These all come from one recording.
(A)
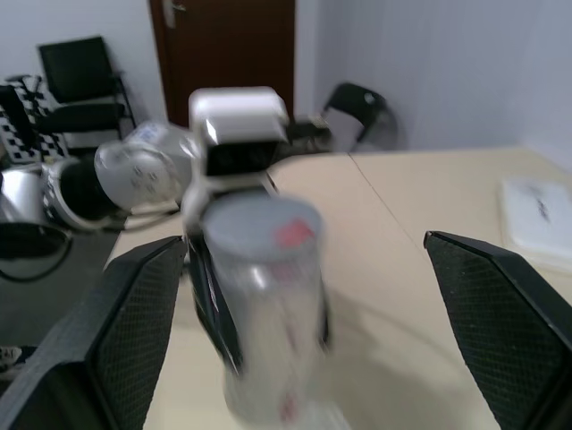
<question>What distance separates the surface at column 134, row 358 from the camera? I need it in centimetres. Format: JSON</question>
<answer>{"estimate_cm": 6.7}</answer>
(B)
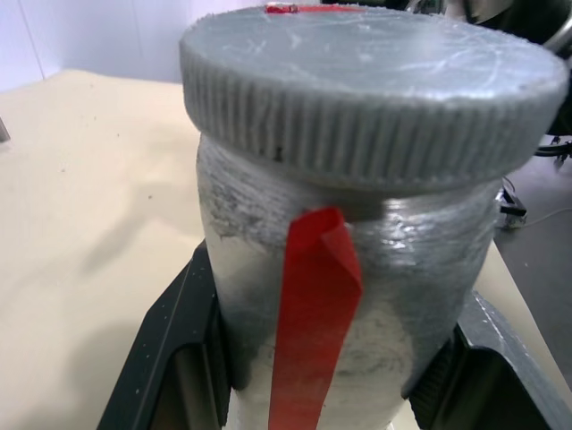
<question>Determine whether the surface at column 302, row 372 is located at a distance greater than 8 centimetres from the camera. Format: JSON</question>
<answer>{"estimate": false}</answer>
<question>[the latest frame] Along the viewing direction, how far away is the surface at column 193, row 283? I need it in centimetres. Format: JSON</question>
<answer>{"estimate_cm": 6.7}</answer>
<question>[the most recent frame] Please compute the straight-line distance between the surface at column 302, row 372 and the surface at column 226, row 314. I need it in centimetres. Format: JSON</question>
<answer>{"estimate_cm": 1.6}</answer>
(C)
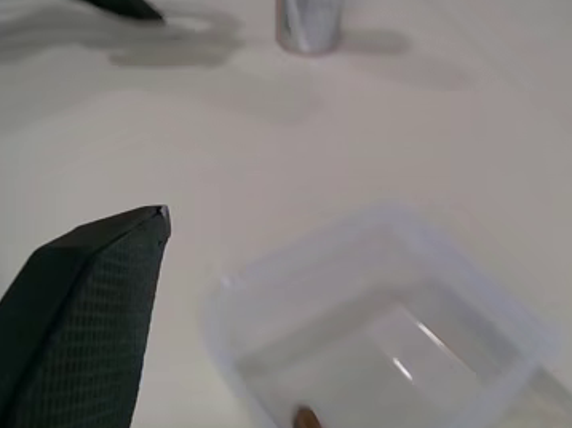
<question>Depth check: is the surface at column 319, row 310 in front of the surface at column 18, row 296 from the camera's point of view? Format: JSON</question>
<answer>{"estimate": false}</answer>
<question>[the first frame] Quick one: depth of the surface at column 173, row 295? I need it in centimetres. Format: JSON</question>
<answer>{"estimate_cm": 9.2}</answer>
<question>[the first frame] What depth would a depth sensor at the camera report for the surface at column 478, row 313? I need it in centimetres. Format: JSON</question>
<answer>{"estimate_cm": 7.7}</answer>
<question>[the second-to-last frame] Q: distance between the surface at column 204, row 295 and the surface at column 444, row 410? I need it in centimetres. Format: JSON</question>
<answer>{"estimate_cm": 4.9}</answer>
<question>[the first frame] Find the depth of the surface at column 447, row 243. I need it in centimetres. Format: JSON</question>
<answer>{"estimate_cm": 9.3}</answer>
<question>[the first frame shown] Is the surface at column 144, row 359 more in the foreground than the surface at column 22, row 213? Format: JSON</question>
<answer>{"estimate": true}</answer>
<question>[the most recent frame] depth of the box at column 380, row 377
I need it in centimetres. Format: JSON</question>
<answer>{"estimate_cm": 27.6}</answer>
